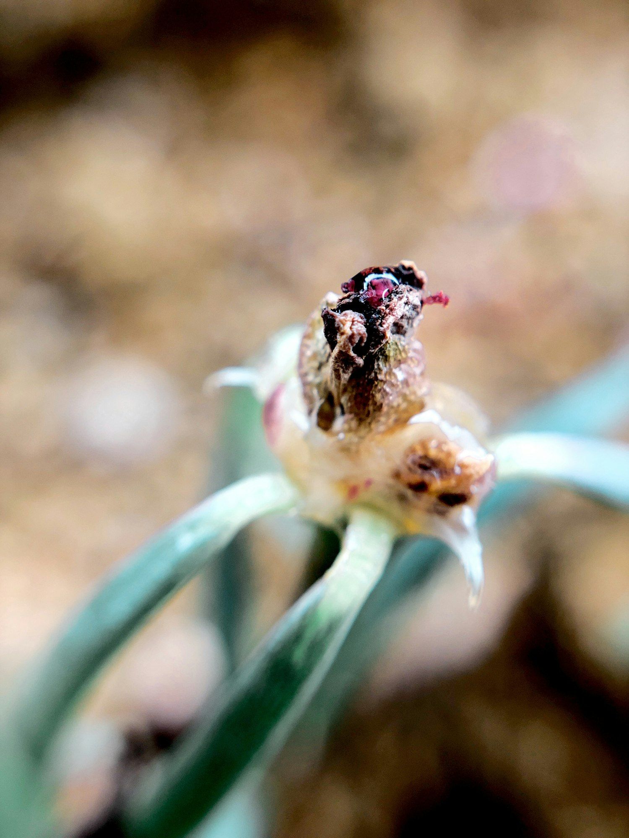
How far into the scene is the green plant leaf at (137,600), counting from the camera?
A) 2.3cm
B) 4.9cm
B) 4.9cm

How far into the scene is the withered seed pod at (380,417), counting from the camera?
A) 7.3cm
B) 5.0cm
B) 5.0cm

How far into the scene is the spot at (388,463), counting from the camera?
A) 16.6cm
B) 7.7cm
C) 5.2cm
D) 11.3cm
C) 5.2cm

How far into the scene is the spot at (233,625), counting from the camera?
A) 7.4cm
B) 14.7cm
A) 7.4cm

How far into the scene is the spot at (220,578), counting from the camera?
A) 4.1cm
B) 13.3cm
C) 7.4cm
C) 7.4cm

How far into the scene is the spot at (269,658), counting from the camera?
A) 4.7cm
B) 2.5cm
A) 4.7cm

